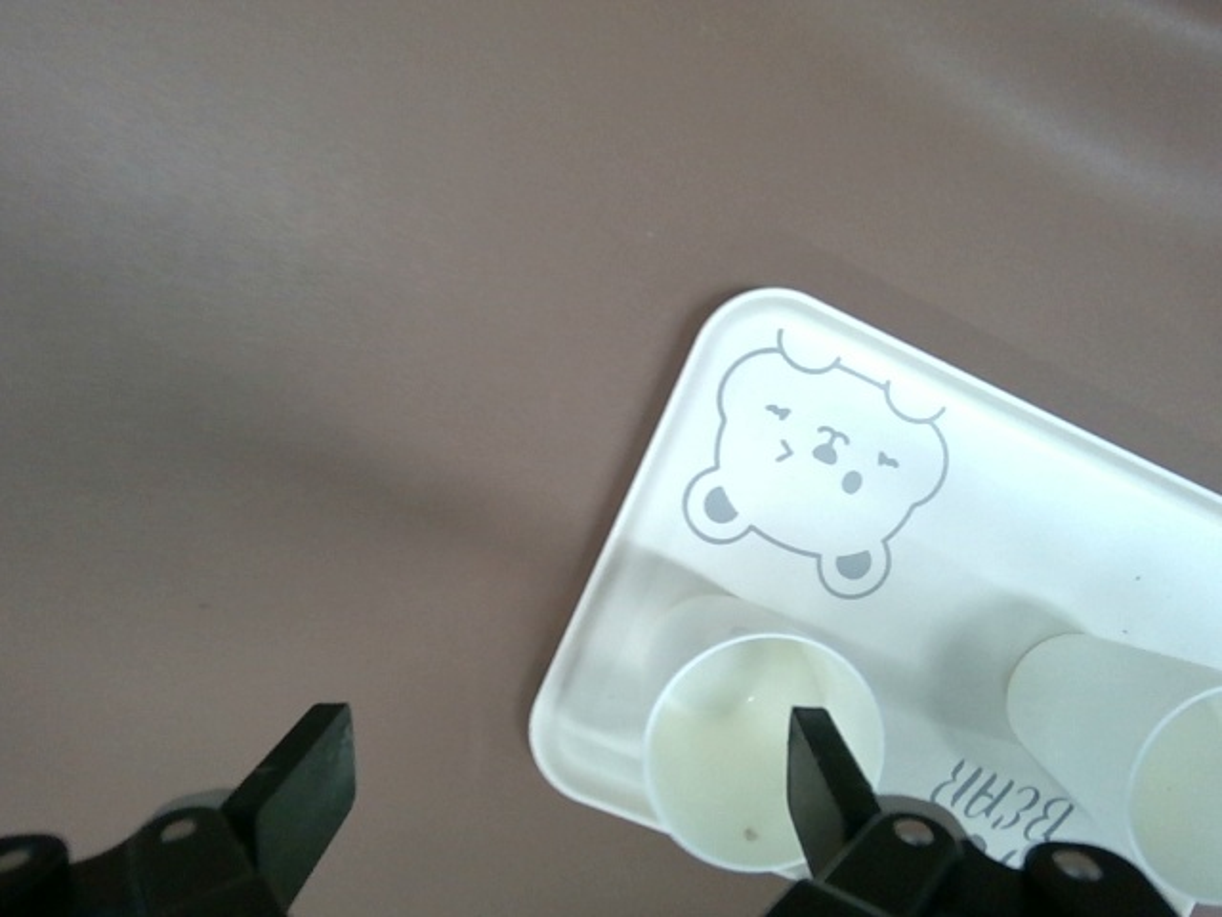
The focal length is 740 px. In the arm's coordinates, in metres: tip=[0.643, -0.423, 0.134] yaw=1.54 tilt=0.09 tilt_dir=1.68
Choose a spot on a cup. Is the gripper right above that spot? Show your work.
Cup: pixel (1121, 721)
Spot straight below the gripper: (561, 594)
Gap right in the image ≈ 0.193 m
Gap up in the image ≈ -0.037 m
Image right, in the arm's axes = (cos(yaw), sin(yaw)) = (cos(1.54), sin(1.54)) = (0.031, 1.000)
Image up, in the arm's axes = (-sin(yaw), cos(yaw)) = (-1.000, 0.031)
Move = gap right * image right + gap up * image up = 0.193 * (0.031, 1.000) + (-0.037) * (-1.000, 0.031) = (0.043, 0.192) m
New position = tip + move = (0.643, -0.423) + (0.043, 0.192) = (0.686, -0.231) m
Length of the move = sqrt(0.043^2 + 0.192^2) = 0.197 m
Lined up (within 0.02 m)? 0.197 >= 0.02, so no
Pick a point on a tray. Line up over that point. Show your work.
Tray: pixel (833, 478)
Spot straight below the gripper: (561, 594)
Gap right in the image ≈ 0.113 m
Gap up in the image ≈ 0.044 m
Image right, in the arm's axes = (cos(yaw), sin(yaw)) = (cos(1.54), sin(1.54)) = (0.031, 1.000)
Image up, in the arm's axes = (-sin(yaw), cos(yaw)) = (-1.000, 0.031)
Move = gap right * image right + gap up * image up = 0.113 * (0.031, 1.000) + 0.044 * (-1.000, 0.031) = (-0.040, 0.114) m
New position = tip + move = (0.643, -0.423) + (-0.040, 0.114) = (0.603, -0.309) m
Length of the move = sqrt((-0.040)^2 + 0.114^2) = 0.121 m
Lined up before the move (within 0.02 m)? 0.121 >= 0.02, so no
